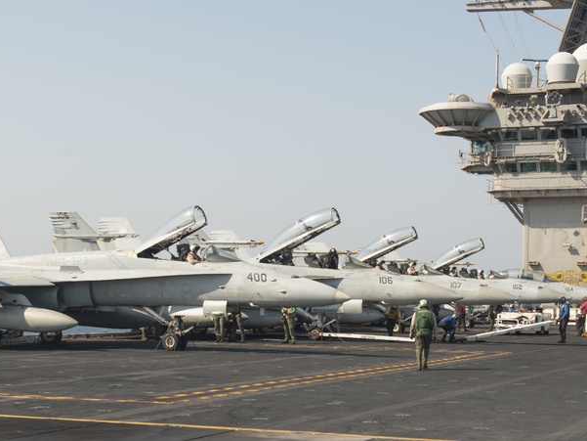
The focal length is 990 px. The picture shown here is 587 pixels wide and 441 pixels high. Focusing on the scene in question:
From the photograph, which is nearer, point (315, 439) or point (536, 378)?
point (315, 439)

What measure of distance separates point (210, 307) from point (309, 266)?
22.2ft

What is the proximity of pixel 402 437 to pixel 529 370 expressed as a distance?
975 cm

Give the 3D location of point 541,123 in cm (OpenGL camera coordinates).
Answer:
(1344, 524, -5348)

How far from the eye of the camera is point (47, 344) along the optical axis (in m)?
26.1

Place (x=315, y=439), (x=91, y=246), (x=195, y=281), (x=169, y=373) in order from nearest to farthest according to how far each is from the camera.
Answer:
(x=315, y=439)
(x=169, y=373)
(x=195, y=281)
(x=91, y=246)

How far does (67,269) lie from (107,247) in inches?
535

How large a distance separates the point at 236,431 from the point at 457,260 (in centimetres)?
3437

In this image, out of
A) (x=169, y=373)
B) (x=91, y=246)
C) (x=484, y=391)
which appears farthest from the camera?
(x=91, y=246)

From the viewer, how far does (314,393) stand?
13804 mm

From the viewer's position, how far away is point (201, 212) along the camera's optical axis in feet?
83.2

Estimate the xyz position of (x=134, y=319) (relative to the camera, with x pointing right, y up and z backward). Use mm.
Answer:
(-4351, -2697, -26991)

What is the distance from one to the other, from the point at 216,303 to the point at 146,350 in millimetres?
2012

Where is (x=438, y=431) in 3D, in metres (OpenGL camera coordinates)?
(1.49, -2.17, -10.17)

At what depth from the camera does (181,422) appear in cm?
1067

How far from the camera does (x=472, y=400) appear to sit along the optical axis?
1313cm

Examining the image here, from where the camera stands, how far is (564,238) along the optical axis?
55.1 meters

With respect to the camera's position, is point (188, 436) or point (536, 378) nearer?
point (188, 436)

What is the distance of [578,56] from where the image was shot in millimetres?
54977

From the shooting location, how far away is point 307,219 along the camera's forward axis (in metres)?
28.5

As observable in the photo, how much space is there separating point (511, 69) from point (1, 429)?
4871cm

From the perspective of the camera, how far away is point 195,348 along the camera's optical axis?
2458 cm

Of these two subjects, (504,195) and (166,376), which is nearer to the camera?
(166,376)
